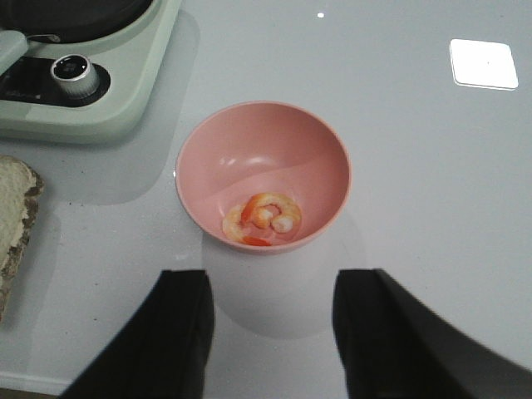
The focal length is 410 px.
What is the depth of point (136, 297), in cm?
31.9
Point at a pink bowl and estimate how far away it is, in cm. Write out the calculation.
Position in the image: (253, 147)
Edges: (225, 242), (301, 109)
Size in pixels = sqrt((301 - 225)**2 + (242 - 109)**2) = 153 px
Actual size ~ 12.6 cm
Distance from the camera = focal length * actual size / size in pixels = 410 * 12.6 / 153 = 33.8 cm
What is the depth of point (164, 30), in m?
0.395
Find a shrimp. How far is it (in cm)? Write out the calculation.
Position in the image: (283, 222)
Edges: (246, 204), (300, 219)
Size in pixels = sqrt((300 - 246)**2 + (219 - 204)**2) = 56 px
Actual size ~ 4.6 cm
Distance from the camera = focal length * actual size / size in pixels = 410 * 4.6 / 56 = 33.7 cm
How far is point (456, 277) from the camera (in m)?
0.330
